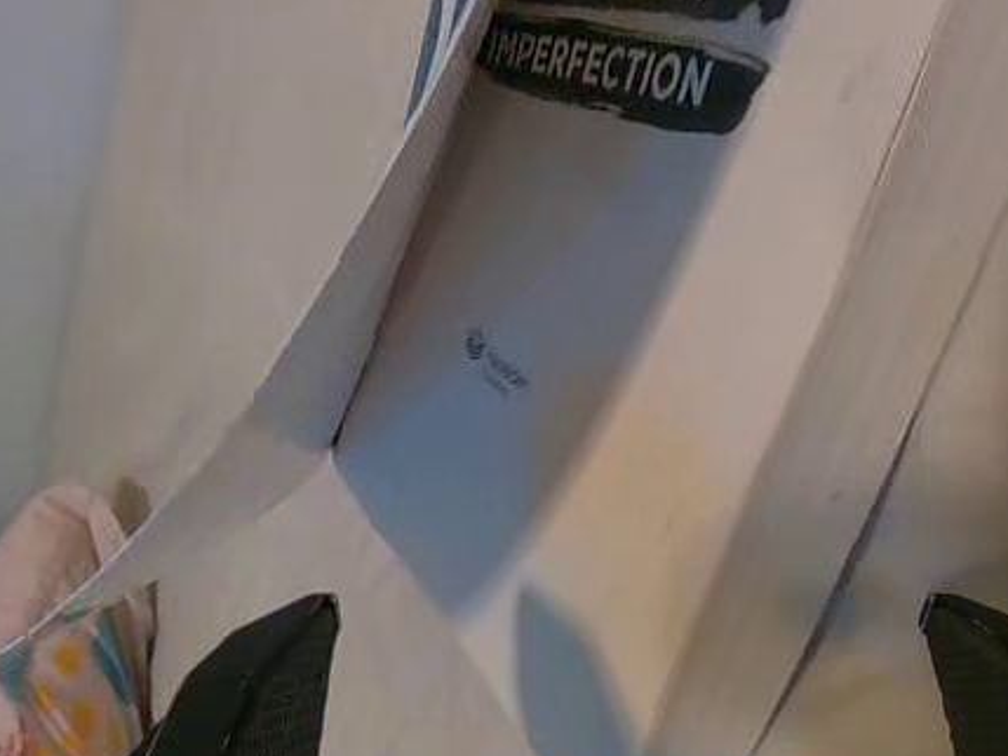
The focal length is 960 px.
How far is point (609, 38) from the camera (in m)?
0.132
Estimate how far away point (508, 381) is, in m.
0.147
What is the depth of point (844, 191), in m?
0.094
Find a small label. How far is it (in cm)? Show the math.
Pixel: (666, 83)
Edge pixels: (614, 110), (629, 32)
Apparent size = sqrt((629 - 614)**2 + (110 - 32)**2) = 79 px
Real size ~ 1.0 cm
Depth = focal length * real size / apparent size = 960 * 1.0 / 79 = 12.2 cm
